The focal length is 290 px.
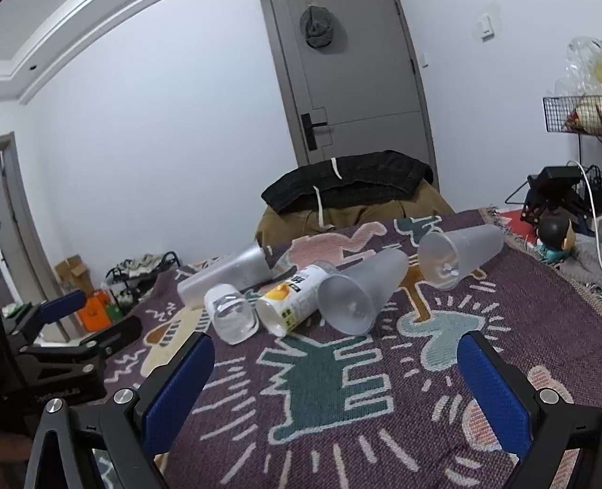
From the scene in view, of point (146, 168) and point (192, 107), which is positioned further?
point (146, 168)

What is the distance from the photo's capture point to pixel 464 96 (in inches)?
43.61

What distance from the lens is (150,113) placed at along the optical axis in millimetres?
1664

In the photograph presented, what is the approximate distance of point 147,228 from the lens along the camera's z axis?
1959 millimetres

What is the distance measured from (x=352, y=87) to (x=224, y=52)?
854 mm

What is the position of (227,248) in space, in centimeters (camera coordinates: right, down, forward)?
(-51.5, 2.7, 200.2)

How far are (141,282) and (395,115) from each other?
82.36 inches

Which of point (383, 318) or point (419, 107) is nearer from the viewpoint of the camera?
point (383, 318)

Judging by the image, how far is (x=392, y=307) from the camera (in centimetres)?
39.2

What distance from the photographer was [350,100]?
162.1 cm

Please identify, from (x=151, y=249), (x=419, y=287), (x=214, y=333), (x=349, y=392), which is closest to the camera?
(x=349, y=392)

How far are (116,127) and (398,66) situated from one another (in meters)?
1.978

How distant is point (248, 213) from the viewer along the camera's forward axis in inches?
75.15

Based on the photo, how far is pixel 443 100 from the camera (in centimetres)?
135.3

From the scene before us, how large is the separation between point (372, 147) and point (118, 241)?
2017 mm

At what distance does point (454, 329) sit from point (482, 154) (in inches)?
45.85

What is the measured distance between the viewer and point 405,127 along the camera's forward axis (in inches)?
65.64

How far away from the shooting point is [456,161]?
55.82 inches

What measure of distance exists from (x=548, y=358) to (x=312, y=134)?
5.624 feet

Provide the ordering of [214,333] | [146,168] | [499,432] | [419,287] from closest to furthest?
1. [499,432]
2. [419,287]
3. [214,333]
4. [146,168]

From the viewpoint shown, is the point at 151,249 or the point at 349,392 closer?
the point at 349,392

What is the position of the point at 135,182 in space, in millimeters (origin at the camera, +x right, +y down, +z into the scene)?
(-1211, -447, 1833)

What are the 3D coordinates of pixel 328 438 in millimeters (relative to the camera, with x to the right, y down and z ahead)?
(21, 180, 226)
